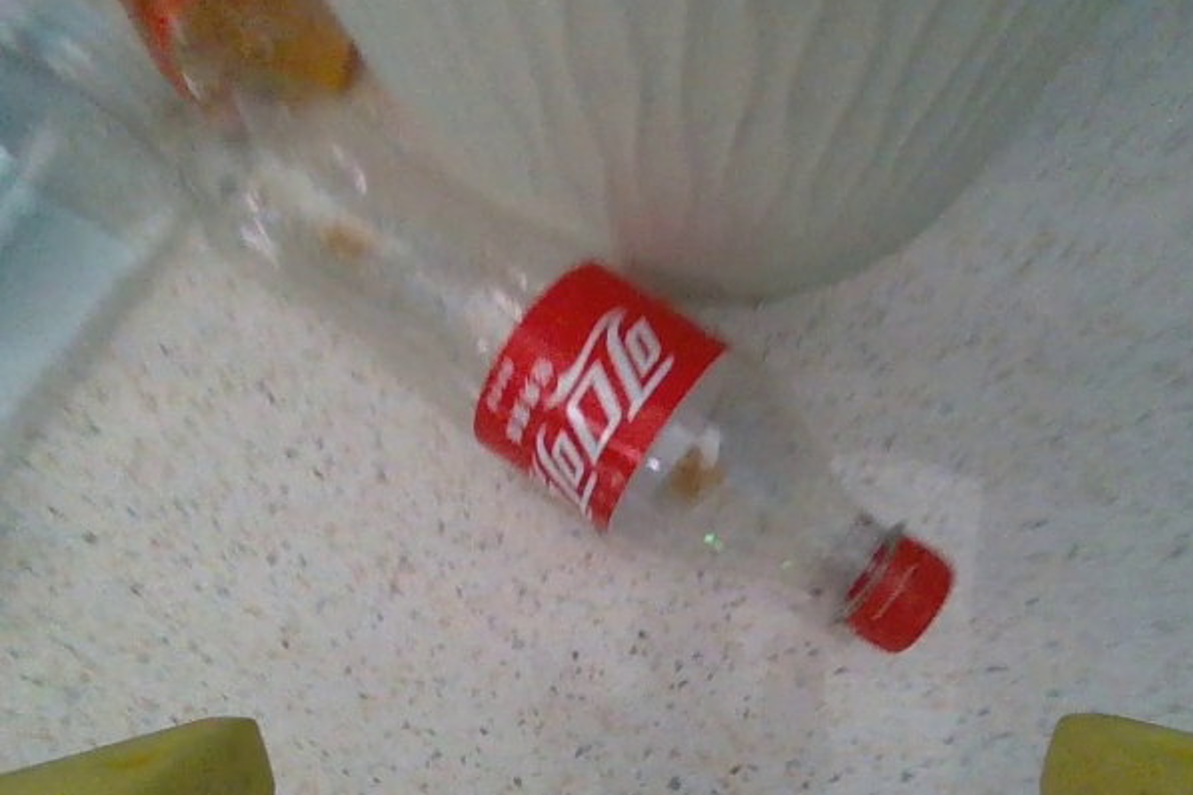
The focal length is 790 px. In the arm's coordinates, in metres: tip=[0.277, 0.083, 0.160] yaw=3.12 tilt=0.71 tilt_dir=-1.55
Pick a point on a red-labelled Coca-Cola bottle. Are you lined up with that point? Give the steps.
Red-labelled Coca-Cola bottle: pixel (600, 388)
Spot straight below the gripper: (670, 699)
Gap right in the picture ≈ -0.015 m
Gap up in the picture ≈ 0.076 m
Picture right, in the arm's axes = (cos(yaw), sin(yaw)) = (cos(3.12), sin(3.12)) = (-1.000, 0.022)
Picture up, in the arm's axes = (-sin(yaw), cos(yaw)) = (-0.022, -1.000)
Move = gap right × picture right + gap up × picture up = -0.015 × (-1.000, 0.022) + 0.076 × (-0.022, -1.000) = (0.013, -0.076) m
New position = tip + move = (0.277, 0.083) + (0.013, -0.076) = (0.290, 0.007) m
Distance to move = √(0.013² + (-0.076)²) = 0.077 m
Lined up (within 0.02 m)? 0.077 ≥ 0.02, so no
